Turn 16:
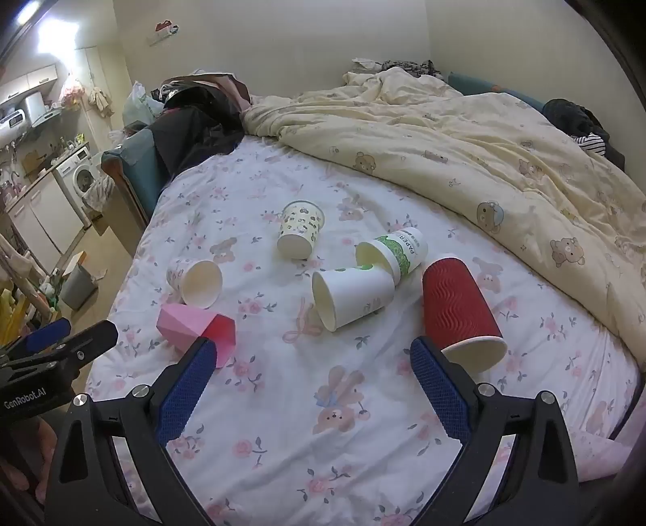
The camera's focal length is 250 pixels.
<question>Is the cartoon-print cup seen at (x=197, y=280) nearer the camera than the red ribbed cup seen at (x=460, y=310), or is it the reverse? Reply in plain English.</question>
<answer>The red ribbed cup is nearer the lens.</answer>
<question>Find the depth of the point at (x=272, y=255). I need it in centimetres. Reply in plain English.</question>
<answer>Somewhere near 39.6 centimetres.</answer>
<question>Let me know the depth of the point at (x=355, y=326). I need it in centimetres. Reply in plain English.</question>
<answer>It's about 29.1 centimetres away.</answer>
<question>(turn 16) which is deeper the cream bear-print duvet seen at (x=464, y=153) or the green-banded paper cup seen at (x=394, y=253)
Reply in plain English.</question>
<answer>The cream bear-print duvet is the more distant one.</answer>
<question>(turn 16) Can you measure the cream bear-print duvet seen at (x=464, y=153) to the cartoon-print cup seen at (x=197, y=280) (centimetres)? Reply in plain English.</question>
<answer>Just about 58.7 centimetres.</answer>
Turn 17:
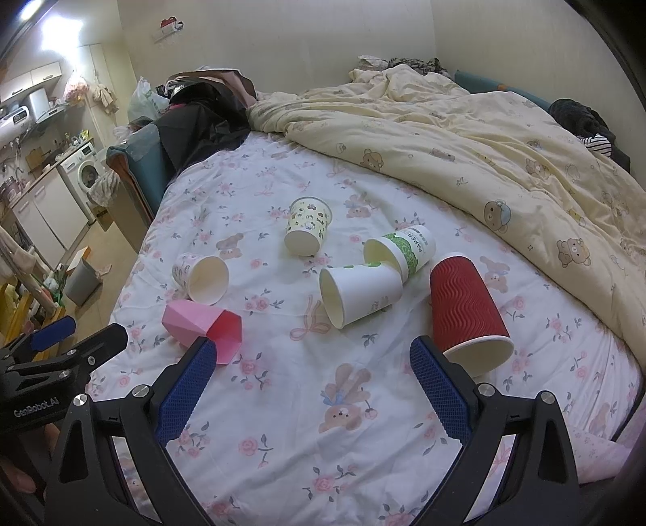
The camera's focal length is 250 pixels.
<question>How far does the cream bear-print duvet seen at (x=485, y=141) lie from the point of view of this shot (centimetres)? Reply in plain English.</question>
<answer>It's roughly 46.4 centimetres from the lens.</answer>
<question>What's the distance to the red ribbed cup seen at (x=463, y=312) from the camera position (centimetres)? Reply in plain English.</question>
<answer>Approximately 20.5 centimetres.</answer>
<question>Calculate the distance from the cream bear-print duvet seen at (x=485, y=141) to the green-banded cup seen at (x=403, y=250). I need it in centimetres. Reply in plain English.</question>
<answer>I'd say 48.7 centimetres.</answer>
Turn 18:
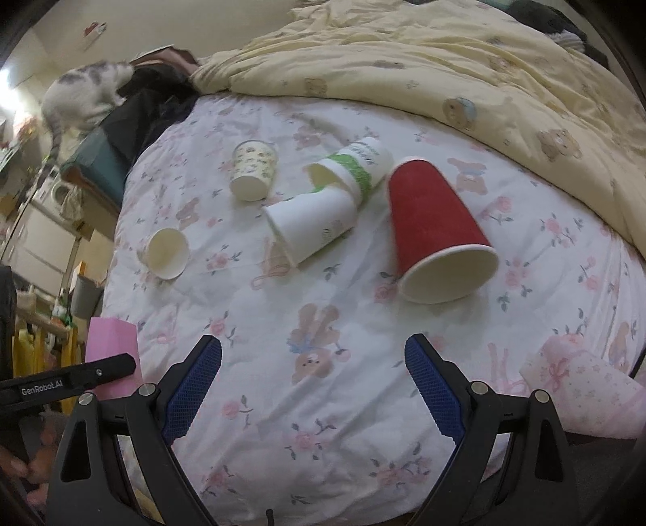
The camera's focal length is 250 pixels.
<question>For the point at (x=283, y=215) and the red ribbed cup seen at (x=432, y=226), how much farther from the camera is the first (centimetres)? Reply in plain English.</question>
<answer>Just about 5.4 centimetres.</answer>
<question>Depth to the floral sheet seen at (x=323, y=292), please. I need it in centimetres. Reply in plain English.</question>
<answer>Close to 24.9 centimetres.</answer>
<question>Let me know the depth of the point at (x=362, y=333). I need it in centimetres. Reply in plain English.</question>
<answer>I'd estimate 22.0 centimetres.</answer>
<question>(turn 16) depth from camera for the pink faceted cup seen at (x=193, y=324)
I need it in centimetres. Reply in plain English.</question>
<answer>I'd estimate 24.8 centimetres.</answer>
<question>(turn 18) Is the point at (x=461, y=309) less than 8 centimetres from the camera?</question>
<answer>No</answer>
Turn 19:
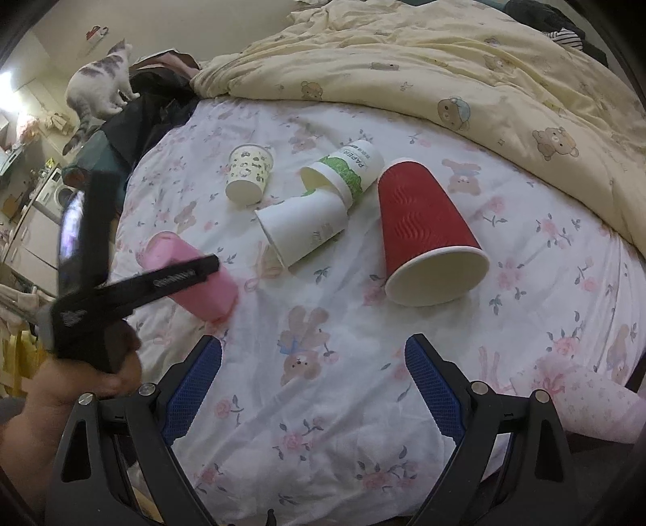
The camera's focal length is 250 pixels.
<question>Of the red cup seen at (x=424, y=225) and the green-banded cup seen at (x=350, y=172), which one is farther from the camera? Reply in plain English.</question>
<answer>The more distant is the green-banded cup.</answer>
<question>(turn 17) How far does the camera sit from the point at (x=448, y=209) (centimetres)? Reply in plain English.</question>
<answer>About 39.3 centimetres from the camera.</answer>
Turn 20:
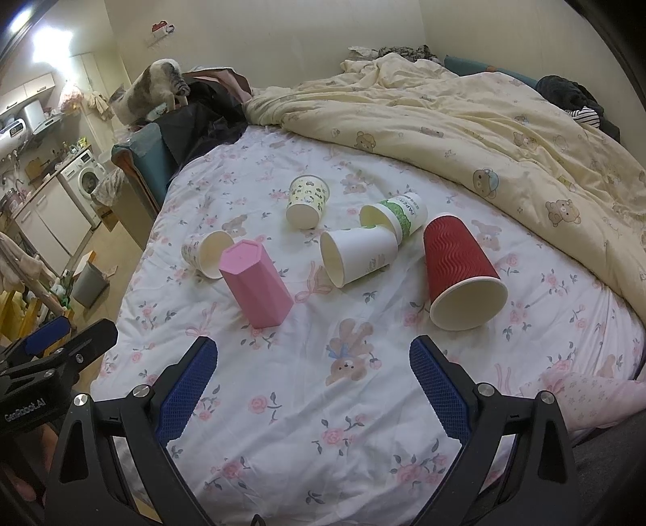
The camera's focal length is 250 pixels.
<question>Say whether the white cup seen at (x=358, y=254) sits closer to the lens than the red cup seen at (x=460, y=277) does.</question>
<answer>No</answer>
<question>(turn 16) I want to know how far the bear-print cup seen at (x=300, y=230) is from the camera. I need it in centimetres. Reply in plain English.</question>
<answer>I'd say 35.0 centimetres.</answer>
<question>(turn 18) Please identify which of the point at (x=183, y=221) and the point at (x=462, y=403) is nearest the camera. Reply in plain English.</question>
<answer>The closer one is the point at (x=462, y=403).</answer>
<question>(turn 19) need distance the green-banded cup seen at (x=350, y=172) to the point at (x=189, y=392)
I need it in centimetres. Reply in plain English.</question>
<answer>I get 24.4 centimetres.</answer>
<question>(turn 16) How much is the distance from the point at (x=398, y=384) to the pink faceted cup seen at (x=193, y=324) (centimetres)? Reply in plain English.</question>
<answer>23.2 centimetres or so.</answer>
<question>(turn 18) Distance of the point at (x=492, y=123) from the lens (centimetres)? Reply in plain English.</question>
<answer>Its depth is about 22.5 centimetres.</answer>
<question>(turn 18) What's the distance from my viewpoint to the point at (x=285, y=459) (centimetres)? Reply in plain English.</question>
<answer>17.3 centimetres.</answer>
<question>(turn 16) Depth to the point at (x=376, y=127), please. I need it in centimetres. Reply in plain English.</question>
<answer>The camera is 52.8 centimetres from the point at (x=376, y=127).</answer>
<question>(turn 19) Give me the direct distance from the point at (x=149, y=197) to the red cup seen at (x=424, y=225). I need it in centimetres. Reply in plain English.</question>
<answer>About 55.5 centimetres.</answer>
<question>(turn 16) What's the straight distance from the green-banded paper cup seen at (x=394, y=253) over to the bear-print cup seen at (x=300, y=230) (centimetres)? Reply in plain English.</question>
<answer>Approximately 13.5 centimetres.</answer>
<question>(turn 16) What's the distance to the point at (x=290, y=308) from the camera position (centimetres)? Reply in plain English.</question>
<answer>It's roughly 32.3 centimetres from the lens.</answer>
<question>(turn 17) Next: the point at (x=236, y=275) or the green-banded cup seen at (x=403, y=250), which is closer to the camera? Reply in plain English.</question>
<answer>The green-banded cup seen at (x=403, y=250) is the nearer one.</answer>
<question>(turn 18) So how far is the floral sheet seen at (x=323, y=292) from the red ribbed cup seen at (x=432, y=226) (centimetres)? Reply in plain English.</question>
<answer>I get 12.4 centimetres.</answer>
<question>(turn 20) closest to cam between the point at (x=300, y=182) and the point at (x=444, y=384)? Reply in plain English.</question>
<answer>It's the point at (x=444, y=384).</answer>
